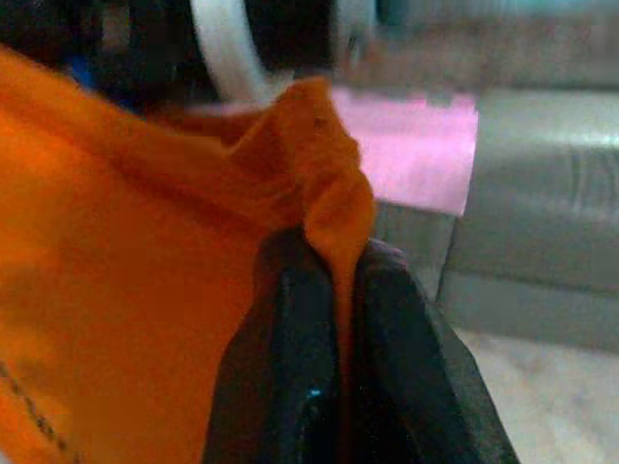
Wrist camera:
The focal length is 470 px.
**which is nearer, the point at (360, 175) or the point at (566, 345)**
The point at (360, 175)

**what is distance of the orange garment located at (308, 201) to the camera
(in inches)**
About 3.2 inches

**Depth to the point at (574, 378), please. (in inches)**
About 36.7 inches

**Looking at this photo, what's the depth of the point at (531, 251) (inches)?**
About 32.3 inches

